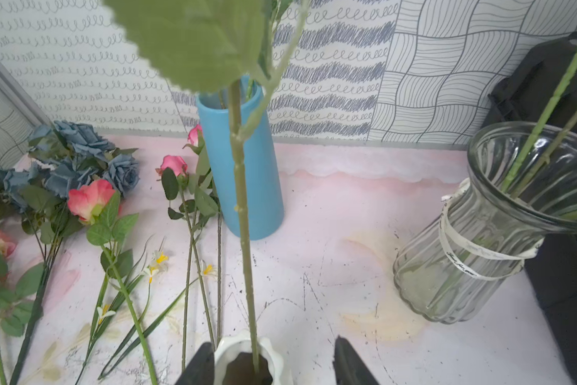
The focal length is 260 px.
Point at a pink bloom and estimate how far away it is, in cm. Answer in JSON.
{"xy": [90, 197], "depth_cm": 42.1}
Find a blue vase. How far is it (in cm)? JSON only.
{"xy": [260, 160], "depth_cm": 30.6}
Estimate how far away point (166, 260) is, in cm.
41.0
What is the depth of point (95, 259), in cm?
42.4
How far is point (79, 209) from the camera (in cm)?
42.3
